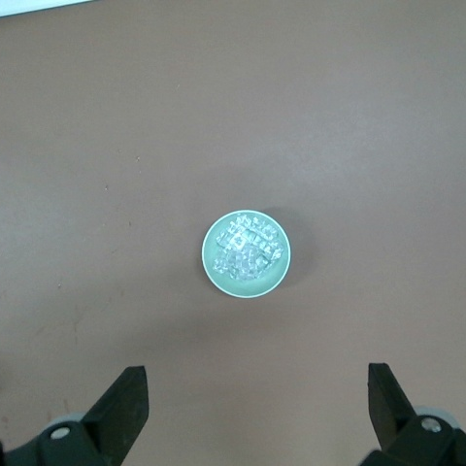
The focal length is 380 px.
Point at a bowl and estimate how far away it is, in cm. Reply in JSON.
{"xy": [209, 261], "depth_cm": 58.3}
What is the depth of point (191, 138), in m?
0.605
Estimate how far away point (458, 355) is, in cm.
63.8
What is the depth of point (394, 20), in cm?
59.1
